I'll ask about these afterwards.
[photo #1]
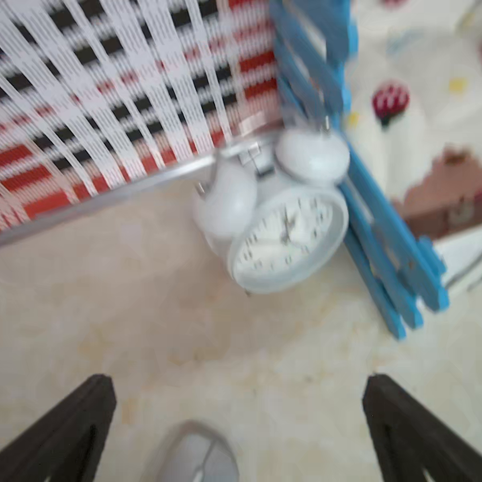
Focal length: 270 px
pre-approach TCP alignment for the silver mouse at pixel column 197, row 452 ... left: 3 centimeters / down: 15 centimeters
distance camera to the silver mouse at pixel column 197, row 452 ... 21 centimeters
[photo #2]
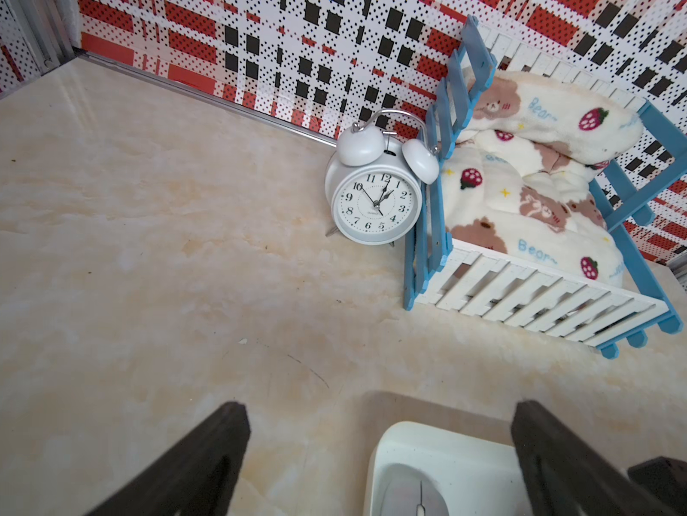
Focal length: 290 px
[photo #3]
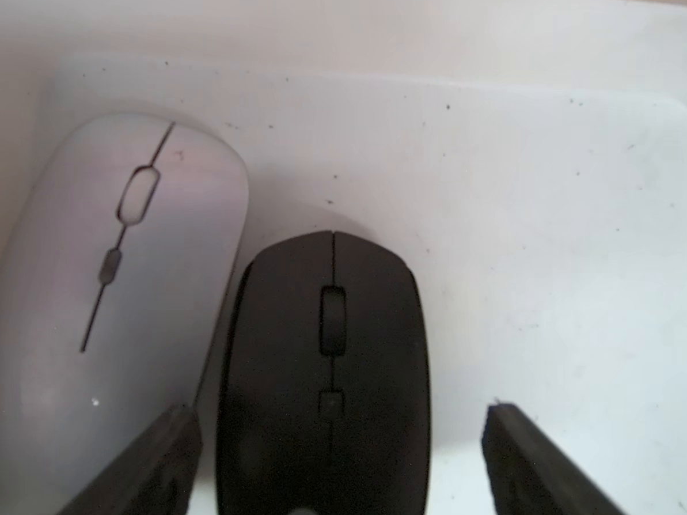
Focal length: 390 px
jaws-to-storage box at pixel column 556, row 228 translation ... right: 8 centimeters / up: 2 centimeters / forward: 6 centimeters
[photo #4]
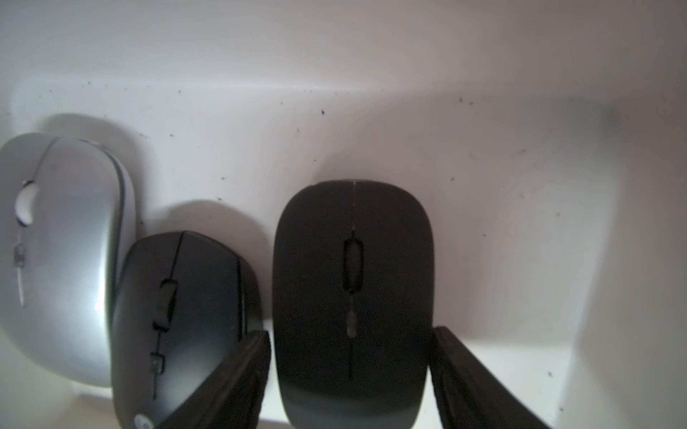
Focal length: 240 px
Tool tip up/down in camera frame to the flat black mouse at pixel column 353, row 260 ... up
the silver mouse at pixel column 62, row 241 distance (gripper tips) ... 11 centimeters
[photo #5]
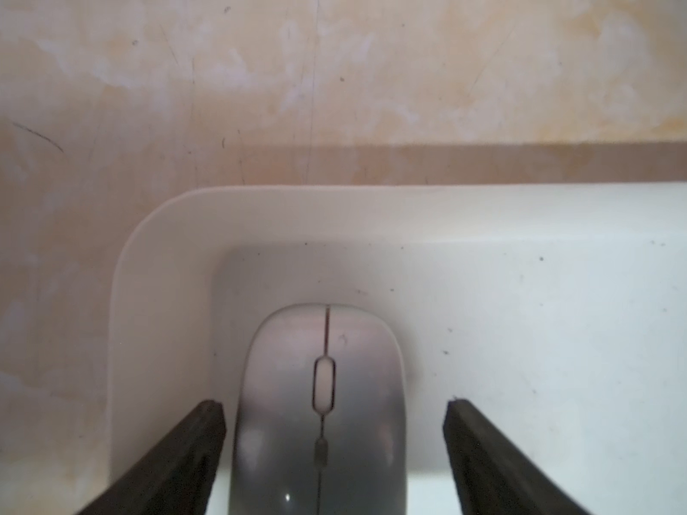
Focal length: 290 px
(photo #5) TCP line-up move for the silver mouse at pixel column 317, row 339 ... left: 0 centimeters / up: 2 centimeters
